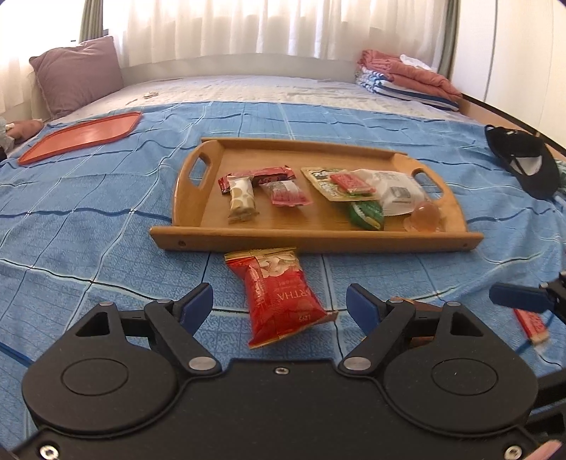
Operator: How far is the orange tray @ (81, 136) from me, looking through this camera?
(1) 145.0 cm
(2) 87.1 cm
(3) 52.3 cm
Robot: 3
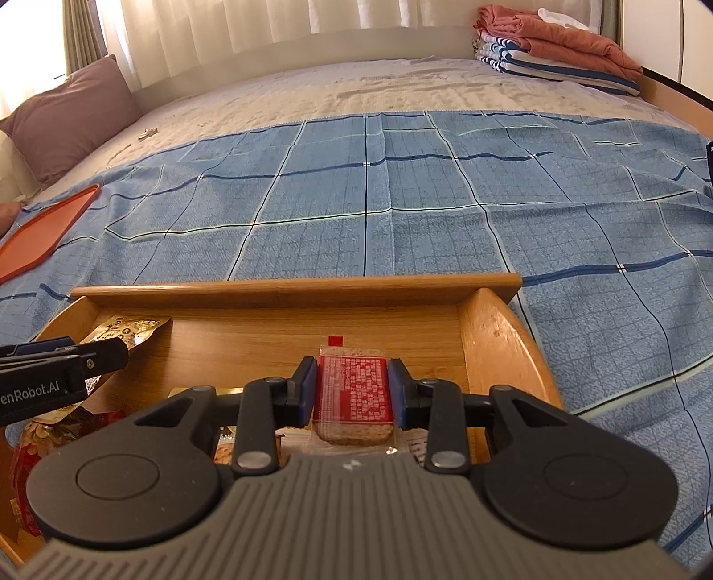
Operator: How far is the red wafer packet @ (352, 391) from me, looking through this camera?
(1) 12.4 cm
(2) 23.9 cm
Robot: 1
